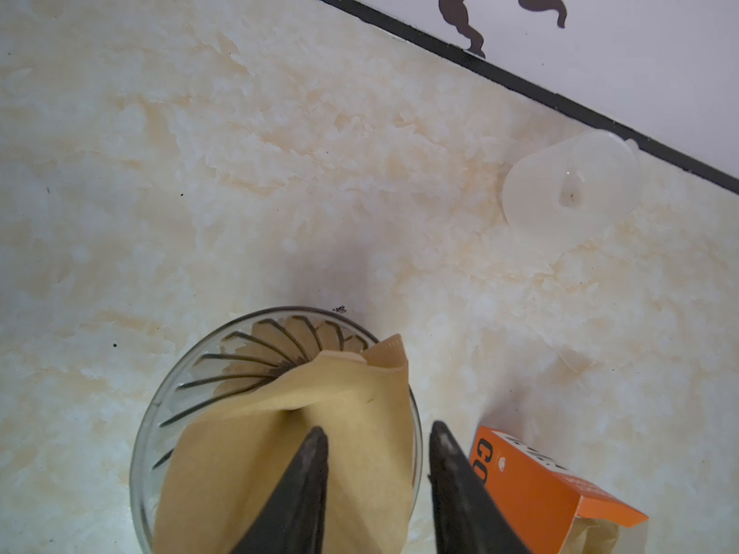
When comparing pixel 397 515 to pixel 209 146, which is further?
pixel 209 146

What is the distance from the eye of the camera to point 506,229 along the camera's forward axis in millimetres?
334

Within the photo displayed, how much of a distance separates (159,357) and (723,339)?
59.9 cm

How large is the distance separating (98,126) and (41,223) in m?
0.09

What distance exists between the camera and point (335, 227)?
307 mm

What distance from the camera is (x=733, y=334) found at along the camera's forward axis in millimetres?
361

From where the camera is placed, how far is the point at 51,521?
25.0 centimetres

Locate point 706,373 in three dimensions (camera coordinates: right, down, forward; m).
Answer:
(0.382, 0.102, 0.349)

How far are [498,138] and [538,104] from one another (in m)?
0.07

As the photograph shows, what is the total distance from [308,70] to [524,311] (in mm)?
330

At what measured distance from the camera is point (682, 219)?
14.59 inches

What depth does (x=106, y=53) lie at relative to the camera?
294 millimetres

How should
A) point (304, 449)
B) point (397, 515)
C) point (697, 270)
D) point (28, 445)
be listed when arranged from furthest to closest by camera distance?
1. point (697, 270)
2. point (28, 445)
3. point (397, 515)
4. point (304, 449)

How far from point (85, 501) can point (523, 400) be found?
38.3cm

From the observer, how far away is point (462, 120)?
1.122 feet

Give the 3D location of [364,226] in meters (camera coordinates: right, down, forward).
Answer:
(-0.005, -0.048, 0.311)

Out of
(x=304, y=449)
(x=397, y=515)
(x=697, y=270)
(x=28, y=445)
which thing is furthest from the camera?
(x=697, y=270)

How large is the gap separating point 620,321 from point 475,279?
0.17 m

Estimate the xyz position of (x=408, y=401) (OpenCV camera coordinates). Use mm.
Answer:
(16, 46, 126)

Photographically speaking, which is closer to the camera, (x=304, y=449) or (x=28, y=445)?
(x=304, y=449)

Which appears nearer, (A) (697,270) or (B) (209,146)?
(B) (209,146)

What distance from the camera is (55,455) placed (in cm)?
25.4

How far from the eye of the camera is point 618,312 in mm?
342
